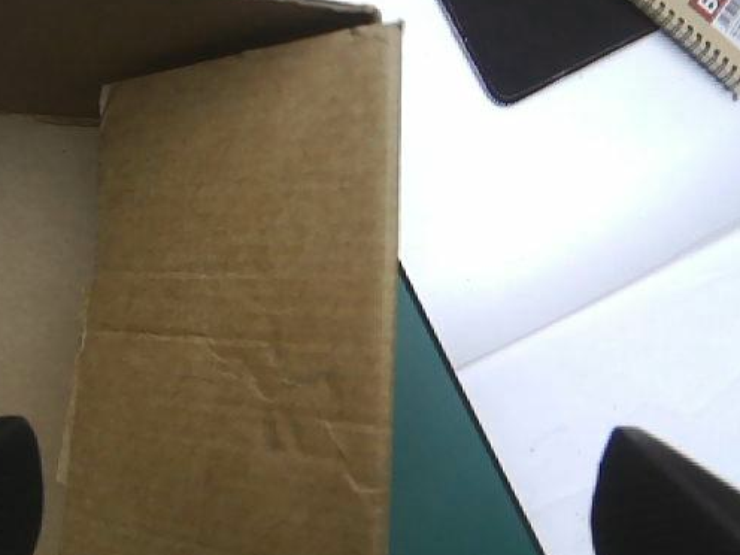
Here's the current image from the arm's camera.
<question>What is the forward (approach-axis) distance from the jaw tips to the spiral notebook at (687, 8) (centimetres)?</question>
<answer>36.4</answer>
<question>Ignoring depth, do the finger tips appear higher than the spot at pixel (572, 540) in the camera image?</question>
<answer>yes</answer>
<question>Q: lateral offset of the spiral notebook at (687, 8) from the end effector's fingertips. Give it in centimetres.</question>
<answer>right: 21.9</answer>
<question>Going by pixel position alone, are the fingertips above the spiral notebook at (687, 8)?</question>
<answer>no</answer>
